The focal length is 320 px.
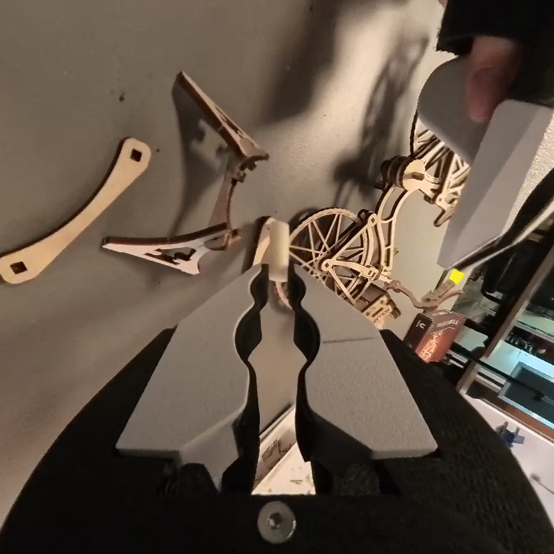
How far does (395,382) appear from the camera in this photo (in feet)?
0.25

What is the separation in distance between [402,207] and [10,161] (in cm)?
24.6

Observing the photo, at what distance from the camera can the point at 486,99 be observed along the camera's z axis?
0.366 ft

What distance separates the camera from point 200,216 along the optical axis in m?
0.13

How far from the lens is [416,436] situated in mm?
64

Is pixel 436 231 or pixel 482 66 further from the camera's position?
pixel 436 231

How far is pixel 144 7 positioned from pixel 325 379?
11.2 cm

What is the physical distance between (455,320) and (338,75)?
515 mm

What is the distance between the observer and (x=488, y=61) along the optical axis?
0.355ft

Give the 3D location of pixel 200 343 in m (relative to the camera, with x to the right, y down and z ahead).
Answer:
(-0.021, 0.019, 0.090)

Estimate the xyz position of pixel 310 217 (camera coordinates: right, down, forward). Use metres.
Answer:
(0.018, -0.031, 0.174)

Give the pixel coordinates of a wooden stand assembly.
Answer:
(181, 251)

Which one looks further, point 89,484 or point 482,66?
point 482,66

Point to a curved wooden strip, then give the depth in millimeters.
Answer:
[68, 228], 99 millimeters

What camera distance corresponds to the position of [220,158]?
13.0 cm

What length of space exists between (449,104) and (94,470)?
15.8cm

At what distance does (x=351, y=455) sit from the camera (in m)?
0.06

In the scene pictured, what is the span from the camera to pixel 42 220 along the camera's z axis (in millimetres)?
97
